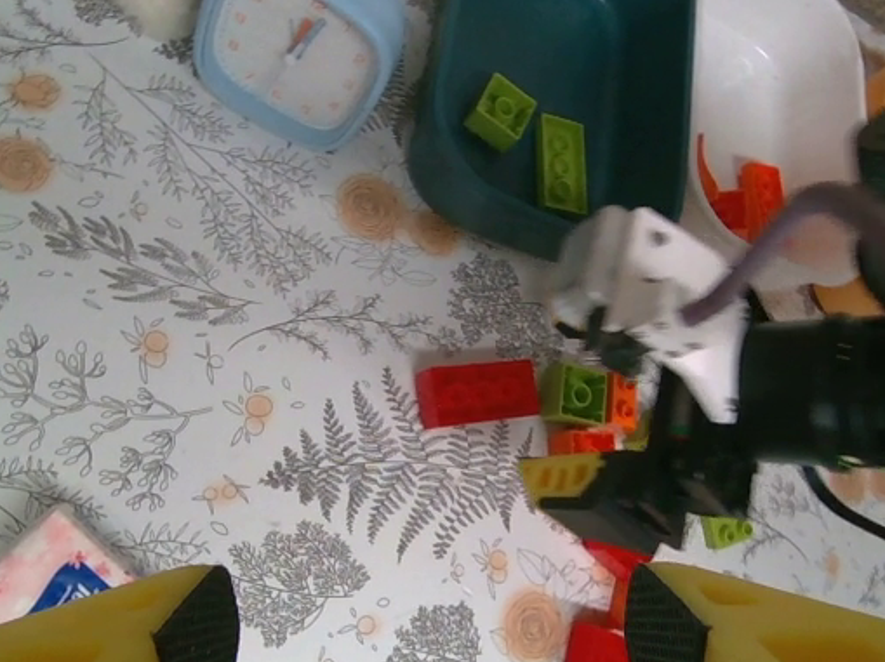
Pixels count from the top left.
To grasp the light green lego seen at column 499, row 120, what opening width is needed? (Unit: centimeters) 3.2
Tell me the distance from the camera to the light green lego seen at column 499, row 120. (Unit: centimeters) 40.7
